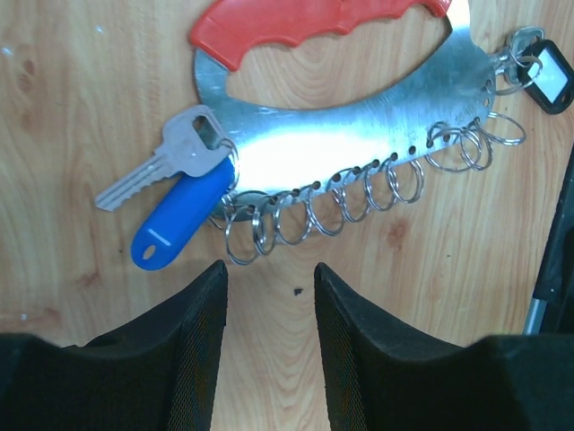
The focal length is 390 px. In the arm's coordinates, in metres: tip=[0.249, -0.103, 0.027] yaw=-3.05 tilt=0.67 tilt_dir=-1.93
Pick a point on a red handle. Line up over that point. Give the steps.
Red handle: at (240, 24)
Where the gripper would land: (254, 249)
Offset right in the picture ≈ -0.007 m
Offset up in the picture ≈ 0.087 m
Picture right, in the arm's axes = (cos(yaw), sin(yaw)) = (cos(-3.05), sin(-3.05)) = (-0.996, -0.091)
Picture up, in the arm's axes = (-sin(yaw), cos(yaw)) = (0.091, -0.996)
Move = offset right × picture right + offset up × picture up = -0.007 × (-0.996, -0.091) + 0.087 × (0.091, -0.996) = (0.015, -0.086) m
Goal = tip + move = (0.249, -0.103) + (0.015, -0.086) = (0.264, -0.189) m
Length of the move = √(0.015² + (-0.086)²) = 0.087 m
Lined up before the move (within 0.02 m)? 0.087 ≥ 0.02, so no
